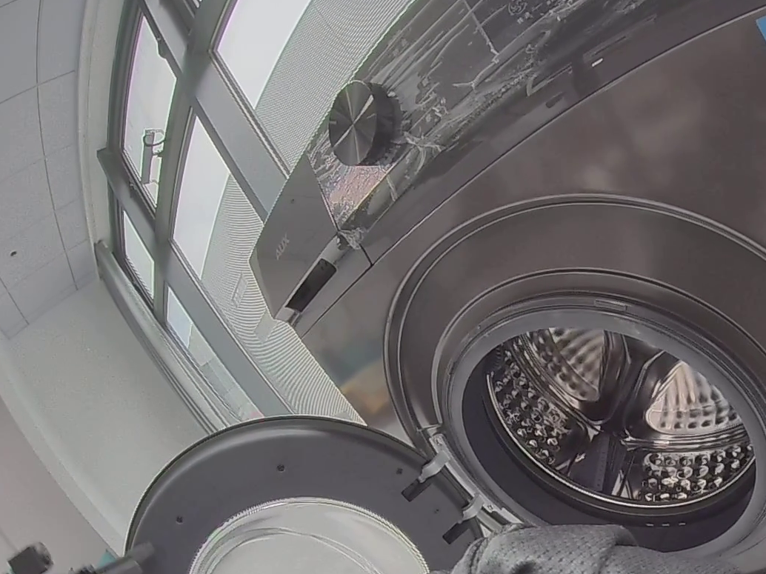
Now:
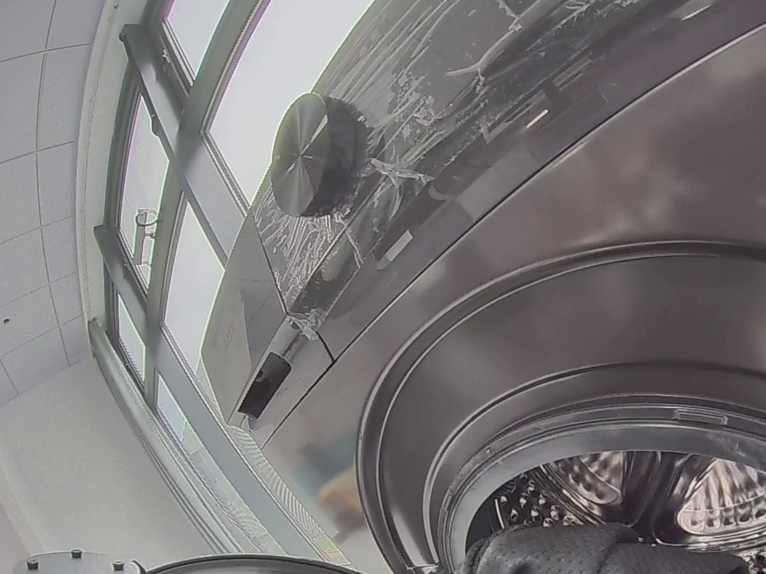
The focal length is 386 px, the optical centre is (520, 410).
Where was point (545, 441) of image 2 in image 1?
[518, 319]
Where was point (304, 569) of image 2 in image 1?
[339, 426]
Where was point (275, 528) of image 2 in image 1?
hidden
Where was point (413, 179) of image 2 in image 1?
[432, 148]
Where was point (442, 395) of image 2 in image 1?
[449, 290]
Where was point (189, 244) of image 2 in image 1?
[196, 159]
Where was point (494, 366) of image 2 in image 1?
[483, 270]
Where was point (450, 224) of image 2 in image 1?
[455, 179]
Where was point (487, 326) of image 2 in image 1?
[479, 243]
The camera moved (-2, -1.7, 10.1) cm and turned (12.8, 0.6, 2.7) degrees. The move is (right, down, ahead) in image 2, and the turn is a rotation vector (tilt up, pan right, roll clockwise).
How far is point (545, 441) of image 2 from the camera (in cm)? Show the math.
In image 1: (518, 319)
Lens distortion: small
With the camera's turn undone = (518, 319) rotated by (-12.8, -0.6, -2.7) degrees = (512, 407)
Parallax in y = 407 − 441 = -34 px
Pixels from centre = 407 − 410 = -3 px
Depth = (focal length × move down − pixels from centre × move ahead) / parallax = (386 × (-1.7) − (-3) × 10.1) / (-34) = (-656.2 − (-30.3)) / (-34) = -625.9 / (-34) = 18.4 cm
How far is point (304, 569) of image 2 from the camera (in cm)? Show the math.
In image 1: (339, 426)
Lens distortion: too large to triangulate
Depth by eye ≈ 27.8 cm
